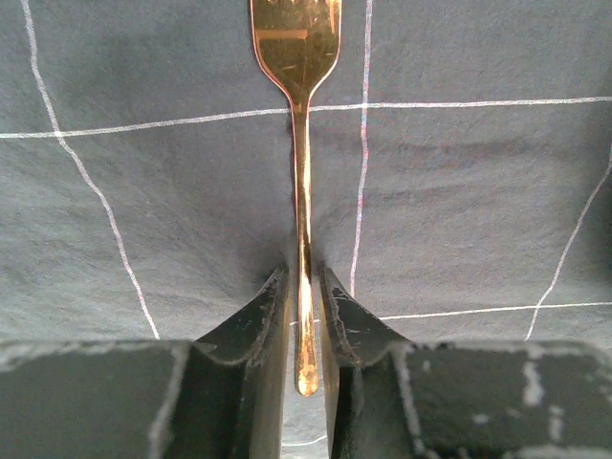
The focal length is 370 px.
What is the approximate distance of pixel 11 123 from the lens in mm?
104

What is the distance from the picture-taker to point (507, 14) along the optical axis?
0.334ft

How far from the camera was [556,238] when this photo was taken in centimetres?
14.8

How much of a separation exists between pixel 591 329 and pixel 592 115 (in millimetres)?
117

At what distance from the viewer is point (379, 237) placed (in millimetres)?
141

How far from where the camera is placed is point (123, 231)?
12.7cm

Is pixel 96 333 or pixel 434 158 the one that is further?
pixel 96 333

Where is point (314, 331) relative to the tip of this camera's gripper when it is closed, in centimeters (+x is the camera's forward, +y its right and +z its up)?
(1.3, 0.4, -2.5)

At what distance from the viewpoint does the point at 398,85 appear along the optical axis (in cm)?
11.0

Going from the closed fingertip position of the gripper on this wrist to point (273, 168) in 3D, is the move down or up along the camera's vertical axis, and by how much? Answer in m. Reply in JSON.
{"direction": "up", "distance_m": 0.038}

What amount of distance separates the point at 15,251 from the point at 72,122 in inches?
2.27

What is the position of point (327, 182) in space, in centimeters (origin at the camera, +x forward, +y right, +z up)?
(12.5, 0.6, 1.6)

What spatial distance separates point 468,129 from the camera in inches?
4.71

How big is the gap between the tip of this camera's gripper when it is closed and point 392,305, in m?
0.043

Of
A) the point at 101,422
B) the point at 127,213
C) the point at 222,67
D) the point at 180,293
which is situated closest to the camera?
the point at 101,422

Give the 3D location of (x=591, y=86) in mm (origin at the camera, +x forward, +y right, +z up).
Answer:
(114, 88, 45)

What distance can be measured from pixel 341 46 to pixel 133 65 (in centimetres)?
5.6

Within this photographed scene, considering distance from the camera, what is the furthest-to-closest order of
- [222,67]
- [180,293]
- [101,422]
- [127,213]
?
[180,293]
[127,213]
[222,67]
[101,422]

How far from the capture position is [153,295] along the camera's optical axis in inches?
5.68

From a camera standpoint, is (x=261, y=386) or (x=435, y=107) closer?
(x=261, y=386)

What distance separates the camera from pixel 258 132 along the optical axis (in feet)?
0.367

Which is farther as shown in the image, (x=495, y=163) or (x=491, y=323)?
(x=491, y=323)

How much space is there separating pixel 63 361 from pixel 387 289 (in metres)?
0.136

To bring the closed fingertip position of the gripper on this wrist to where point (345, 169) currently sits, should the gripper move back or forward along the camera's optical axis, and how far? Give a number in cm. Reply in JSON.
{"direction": "back", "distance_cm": 2.6}

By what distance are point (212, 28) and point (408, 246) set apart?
0.327 ft

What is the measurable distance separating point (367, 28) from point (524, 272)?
0.119 m

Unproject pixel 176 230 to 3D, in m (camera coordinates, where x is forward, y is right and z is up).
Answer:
(0.128, -0.046, 0.000)
